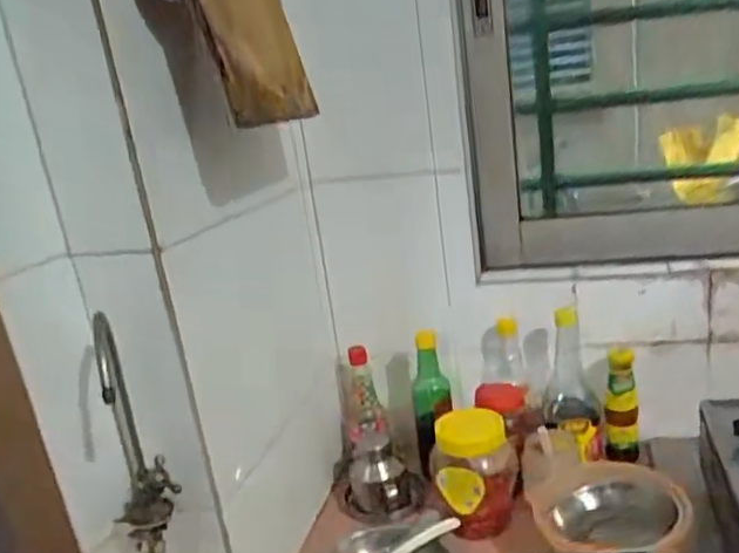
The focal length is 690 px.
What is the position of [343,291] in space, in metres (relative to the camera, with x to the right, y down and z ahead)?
(-0.043, 0.025, 1.182)

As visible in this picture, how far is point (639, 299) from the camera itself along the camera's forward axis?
995 millimetres

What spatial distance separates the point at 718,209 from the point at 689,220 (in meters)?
0.046

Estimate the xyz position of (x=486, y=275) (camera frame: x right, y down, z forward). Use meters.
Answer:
(0.186, -0.001, 1.091)

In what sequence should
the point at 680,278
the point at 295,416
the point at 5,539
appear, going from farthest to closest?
the point at 295,416 > the point at 680,278 > the point at 5,539

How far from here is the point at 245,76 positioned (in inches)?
28.34

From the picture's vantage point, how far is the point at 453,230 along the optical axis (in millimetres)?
1136

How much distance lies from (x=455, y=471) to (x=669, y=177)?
22.32 inches

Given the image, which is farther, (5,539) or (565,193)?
(565,193)

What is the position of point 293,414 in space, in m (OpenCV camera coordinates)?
(-0.115, 0.213, 1.076)

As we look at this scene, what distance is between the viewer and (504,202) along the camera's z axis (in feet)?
3.605

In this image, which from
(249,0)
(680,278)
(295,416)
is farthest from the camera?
(295,416)

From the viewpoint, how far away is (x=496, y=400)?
3.157ft

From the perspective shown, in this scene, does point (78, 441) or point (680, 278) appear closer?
point (78, 441)

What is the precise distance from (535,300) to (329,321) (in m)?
0.340

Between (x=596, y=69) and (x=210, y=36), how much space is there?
0.654 metres

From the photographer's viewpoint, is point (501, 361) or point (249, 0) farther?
point (501, 361)

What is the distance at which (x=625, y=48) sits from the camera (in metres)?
1.087

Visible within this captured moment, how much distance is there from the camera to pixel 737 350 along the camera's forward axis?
969 mm

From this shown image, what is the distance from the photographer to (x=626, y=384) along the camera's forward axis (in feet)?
3.207

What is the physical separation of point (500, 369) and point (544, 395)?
0.091 m

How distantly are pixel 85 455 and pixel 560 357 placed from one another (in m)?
0.667

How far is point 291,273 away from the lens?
107.7 cm
